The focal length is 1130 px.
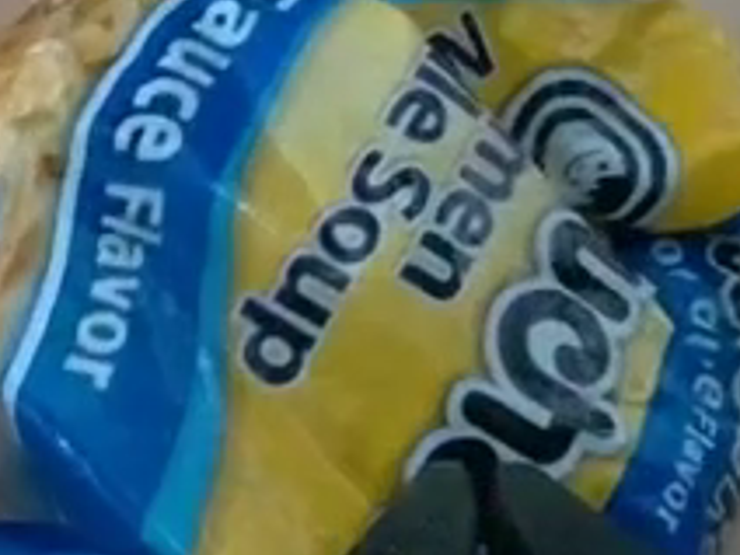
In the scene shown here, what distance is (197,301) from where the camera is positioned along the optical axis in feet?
0.339

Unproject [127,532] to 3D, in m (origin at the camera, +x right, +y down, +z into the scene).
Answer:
(-0.020, 0.021, 0.093)

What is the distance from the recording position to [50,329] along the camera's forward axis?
0.328ft

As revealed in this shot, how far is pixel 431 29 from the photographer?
127 mm

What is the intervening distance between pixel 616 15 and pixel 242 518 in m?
0.074

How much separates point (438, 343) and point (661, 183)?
3.6 centimetres

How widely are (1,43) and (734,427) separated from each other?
90mm

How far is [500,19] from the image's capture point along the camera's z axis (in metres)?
0.128

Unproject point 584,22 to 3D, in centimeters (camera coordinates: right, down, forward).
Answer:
(2.5, -2.9, 13.0)

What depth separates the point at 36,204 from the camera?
0.354 ft

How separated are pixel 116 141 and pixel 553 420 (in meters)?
0.050

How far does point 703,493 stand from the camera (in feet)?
0.353

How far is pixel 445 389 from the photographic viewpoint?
104 mm

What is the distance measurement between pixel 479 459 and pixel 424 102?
0.038 m

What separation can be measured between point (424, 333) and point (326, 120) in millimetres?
24

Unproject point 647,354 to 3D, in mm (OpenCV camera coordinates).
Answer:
(28, 8, 112)

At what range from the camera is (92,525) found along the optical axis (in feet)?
0.315

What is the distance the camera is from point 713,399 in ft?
0.370
